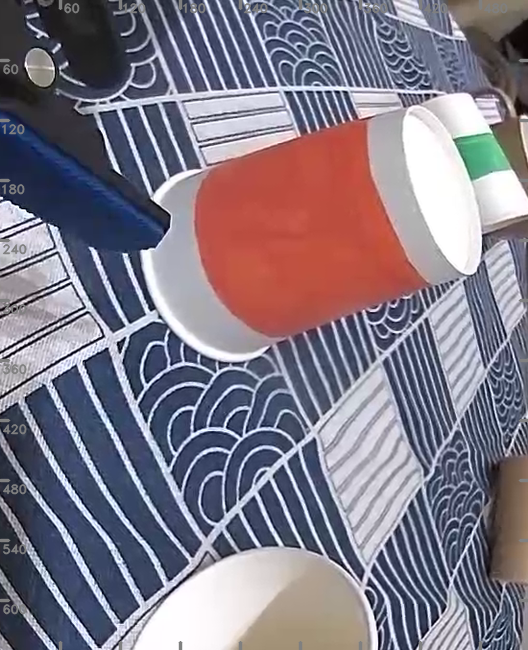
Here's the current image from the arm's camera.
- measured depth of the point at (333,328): 27.2 cm.
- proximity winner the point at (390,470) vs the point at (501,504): The point at (390,470).
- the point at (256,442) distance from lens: 21.6 cm.
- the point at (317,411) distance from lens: 25.0 cm.
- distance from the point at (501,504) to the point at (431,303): 15.2 cm.
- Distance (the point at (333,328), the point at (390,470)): 8.0 cm.
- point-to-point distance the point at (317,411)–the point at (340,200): 11.7 cm.
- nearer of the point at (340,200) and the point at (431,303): The point at (340,200).
